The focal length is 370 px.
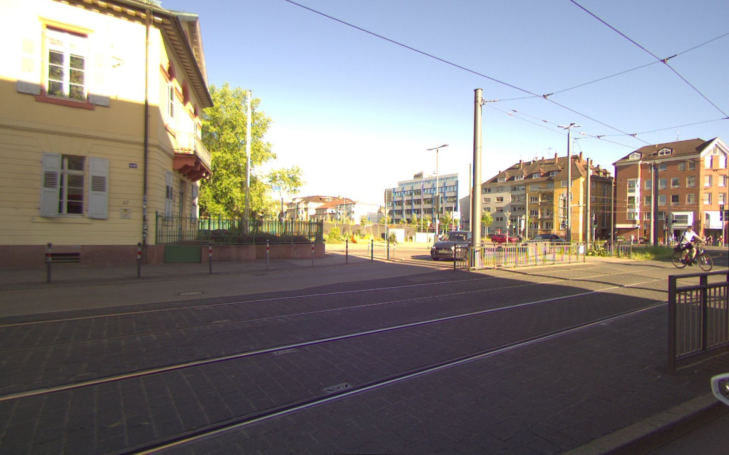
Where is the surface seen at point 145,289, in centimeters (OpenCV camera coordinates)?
(-505, 129, 851)

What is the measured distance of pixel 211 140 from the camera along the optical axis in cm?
5360

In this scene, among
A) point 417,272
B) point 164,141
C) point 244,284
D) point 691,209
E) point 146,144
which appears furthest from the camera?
point 691,209

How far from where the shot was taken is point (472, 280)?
406 inches

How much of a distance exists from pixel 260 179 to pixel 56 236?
154ft

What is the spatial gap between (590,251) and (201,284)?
22.1 meters

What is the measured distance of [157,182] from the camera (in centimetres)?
1450

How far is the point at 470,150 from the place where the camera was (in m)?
14.0

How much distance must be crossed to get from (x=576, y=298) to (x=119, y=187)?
14.7 metres

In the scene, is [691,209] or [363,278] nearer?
[363,278]

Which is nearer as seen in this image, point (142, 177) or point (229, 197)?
point (142, 177)

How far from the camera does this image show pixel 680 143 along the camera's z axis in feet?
249

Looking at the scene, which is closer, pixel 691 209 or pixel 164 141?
pixel 164 141

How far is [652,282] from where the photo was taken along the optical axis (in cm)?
1036

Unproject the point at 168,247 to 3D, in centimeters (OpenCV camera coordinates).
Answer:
(-762, 65, 1431)

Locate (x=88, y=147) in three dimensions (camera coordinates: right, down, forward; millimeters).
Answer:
(-9591, -2751, 12864)

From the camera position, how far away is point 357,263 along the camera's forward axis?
15290mm

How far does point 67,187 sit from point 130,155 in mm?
4689

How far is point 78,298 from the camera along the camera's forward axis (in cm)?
740

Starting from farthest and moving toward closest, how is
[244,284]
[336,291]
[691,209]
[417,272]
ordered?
[691,209] → [417,272] → [244,284] → [336,291]

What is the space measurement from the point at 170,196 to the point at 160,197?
1.77 m

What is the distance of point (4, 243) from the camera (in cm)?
1177

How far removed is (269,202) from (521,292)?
55666mm
